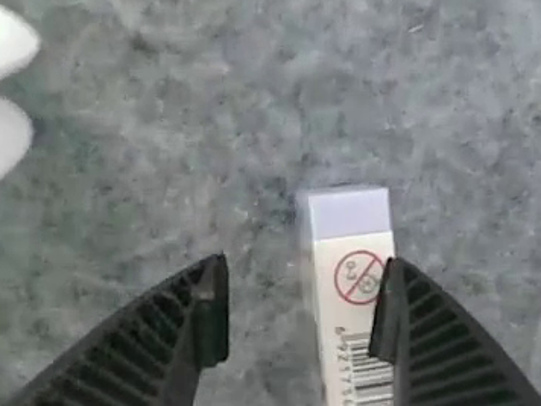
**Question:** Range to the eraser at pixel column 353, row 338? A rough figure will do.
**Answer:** Around 0.13 metres

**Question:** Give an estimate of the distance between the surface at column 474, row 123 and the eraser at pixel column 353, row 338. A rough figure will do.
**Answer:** Around 0.05 metres

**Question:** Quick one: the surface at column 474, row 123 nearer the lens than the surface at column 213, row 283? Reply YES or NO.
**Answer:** NO

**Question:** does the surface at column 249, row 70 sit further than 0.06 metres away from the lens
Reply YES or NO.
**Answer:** YES

